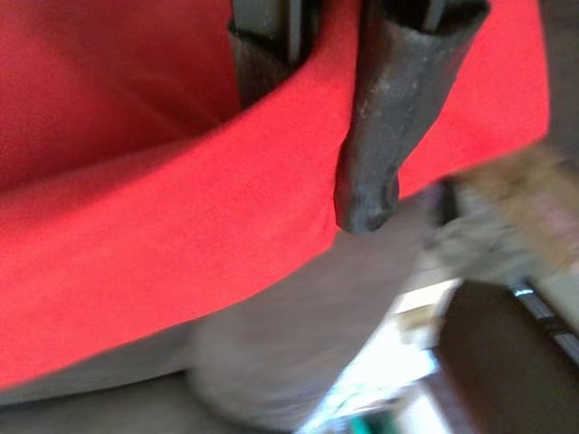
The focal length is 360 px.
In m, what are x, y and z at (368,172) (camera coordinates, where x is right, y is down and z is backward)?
(0.014, -0.009, -0.066)

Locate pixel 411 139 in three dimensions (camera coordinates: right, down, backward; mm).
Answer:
(21, -14, -62)

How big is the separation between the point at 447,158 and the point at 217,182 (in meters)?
0.076

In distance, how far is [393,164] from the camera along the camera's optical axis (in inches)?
2.57

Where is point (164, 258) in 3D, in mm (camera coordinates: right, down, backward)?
(-27, 8, -76)

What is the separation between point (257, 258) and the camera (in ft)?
0.281

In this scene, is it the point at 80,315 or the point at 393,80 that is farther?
the point at 80,315

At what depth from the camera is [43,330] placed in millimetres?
94

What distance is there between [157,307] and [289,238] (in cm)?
4.2

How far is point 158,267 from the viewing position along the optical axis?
7.9cm

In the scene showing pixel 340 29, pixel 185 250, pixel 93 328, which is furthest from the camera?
pixel 93 328

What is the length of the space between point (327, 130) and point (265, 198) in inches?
0.68

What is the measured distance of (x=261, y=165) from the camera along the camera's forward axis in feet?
0.199

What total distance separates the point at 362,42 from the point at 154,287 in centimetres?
7.0

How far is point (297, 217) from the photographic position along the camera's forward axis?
0.254ft

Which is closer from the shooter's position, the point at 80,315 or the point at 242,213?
the point at 242,213

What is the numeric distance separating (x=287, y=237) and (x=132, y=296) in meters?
0.041

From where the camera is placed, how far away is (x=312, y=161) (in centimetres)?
6.5

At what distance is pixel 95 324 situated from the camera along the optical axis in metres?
0.097

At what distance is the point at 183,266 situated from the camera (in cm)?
8.0

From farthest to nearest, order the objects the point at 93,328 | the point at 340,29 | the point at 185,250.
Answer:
1. the point at 93,328
2. the point at 185,250
3. the point at 340,29

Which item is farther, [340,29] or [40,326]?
[40,326]

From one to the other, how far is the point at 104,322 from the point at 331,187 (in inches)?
2.85
